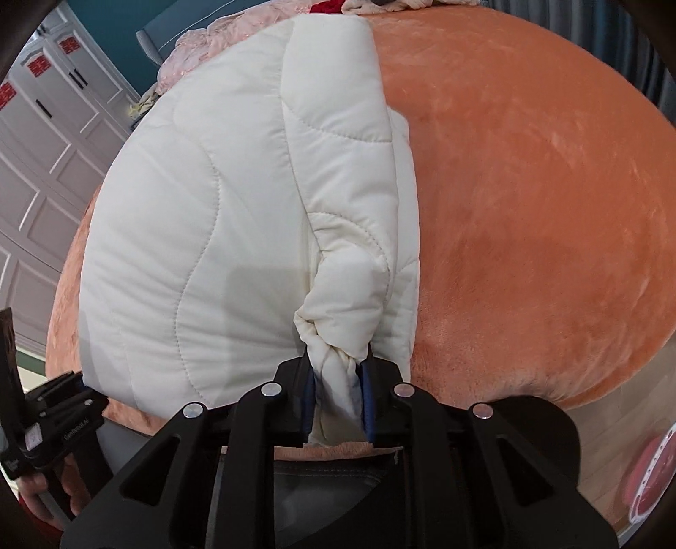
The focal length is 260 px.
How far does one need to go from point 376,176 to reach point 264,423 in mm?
101

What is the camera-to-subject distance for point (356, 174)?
0.341 ft

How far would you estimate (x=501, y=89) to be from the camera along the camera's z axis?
0.213 m

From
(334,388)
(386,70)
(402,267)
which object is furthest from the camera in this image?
(386,70)

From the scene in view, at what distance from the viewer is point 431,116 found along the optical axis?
21.8 cm

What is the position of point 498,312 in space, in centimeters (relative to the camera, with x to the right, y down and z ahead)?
(9.6, 2.2, 13.4)

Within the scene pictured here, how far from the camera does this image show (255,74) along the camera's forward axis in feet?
0.407

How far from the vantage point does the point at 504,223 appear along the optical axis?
15.4 cm

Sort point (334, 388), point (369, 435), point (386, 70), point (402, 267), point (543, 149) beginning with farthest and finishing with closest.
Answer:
point (386, 70), point (543, 149), point (402, 267), point (334, 388), point (369, 435)

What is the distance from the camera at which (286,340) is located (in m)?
0.120

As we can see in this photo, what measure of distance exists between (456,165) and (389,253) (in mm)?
139

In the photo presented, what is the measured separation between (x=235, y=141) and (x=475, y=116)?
23.0 centimetres

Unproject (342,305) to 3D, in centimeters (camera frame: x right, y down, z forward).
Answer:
(0.1, 1.1, 9.6)

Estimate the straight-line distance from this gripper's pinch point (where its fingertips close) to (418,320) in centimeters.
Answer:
5.1

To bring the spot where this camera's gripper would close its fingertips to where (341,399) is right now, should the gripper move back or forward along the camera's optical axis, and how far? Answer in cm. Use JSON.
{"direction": "back", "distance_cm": 3.7}

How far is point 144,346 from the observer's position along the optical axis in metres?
0.122

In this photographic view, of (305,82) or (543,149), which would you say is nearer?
(305,82)

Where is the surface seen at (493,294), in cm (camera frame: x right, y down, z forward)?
(9.5, 1.1, 13.9)

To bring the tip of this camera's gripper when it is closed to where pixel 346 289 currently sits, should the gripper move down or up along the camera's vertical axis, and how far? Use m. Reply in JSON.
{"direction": "up", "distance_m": 0.032}

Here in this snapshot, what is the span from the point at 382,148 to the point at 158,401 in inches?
7.67

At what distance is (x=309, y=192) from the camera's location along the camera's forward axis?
4.32 inches

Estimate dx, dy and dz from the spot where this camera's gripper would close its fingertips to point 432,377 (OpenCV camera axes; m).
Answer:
(0.051, 0.021, 0.003)

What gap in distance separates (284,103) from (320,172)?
1.99 inches

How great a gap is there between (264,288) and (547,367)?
0.550ft

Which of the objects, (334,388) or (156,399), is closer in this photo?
(334,388)

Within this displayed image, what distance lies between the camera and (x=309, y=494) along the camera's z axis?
112mm
